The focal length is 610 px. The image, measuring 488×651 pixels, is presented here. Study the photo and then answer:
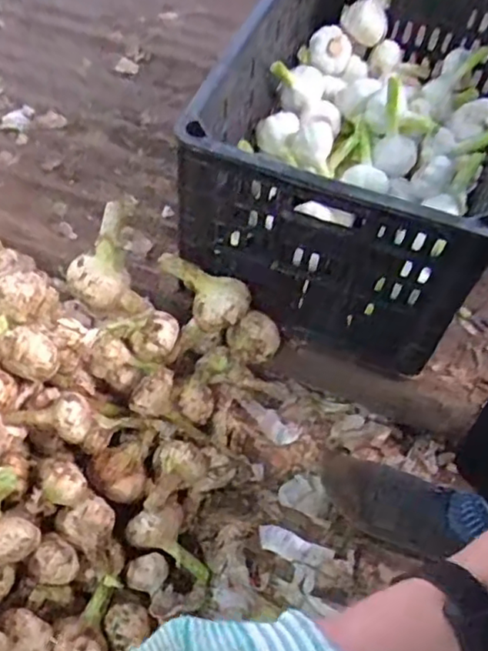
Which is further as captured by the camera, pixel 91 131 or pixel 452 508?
pixel 91 131

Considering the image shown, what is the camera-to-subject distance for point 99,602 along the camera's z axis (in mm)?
549

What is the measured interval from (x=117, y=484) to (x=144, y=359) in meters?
0.141

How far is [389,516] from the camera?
676mm

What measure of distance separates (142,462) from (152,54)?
76.1 cm

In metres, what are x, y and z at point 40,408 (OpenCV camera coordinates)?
(-0.206, 0.084, 0.596)

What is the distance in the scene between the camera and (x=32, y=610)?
536mm

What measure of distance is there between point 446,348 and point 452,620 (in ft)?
1.728

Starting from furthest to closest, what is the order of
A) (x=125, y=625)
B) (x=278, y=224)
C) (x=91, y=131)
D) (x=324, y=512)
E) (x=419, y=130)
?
(x=91, y=131) → (x=419, y=130) → (x=324, y=512) → (x=278, y=224) → (x=125, y=625)

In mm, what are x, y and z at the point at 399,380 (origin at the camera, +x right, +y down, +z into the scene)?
(180, 67, 728)

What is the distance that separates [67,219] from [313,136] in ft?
1.121

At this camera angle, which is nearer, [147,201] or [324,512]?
[324,512]

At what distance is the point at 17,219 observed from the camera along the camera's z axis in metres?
0.847

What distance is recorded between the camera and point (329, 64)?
88.6 cm

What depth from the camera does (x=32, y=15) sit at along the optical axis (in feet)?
3.873

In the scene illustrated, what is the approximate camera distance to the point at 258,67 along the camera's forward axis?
0.743 metres

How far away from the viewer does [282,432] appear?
772 millimetres

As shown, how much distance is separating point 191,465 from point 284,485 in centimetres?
12.9

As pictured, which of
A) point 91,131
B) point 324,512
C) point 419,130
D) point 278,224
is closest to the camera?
point 278,224

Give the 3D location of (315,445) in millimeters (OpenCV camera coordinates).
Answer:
(90, 154, 771)

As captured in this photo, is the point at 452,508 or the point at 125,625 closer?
the point at 125,625

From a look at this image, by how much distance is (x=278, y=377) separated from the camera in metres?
0.798

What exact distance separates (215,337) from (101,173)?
13.66 inches
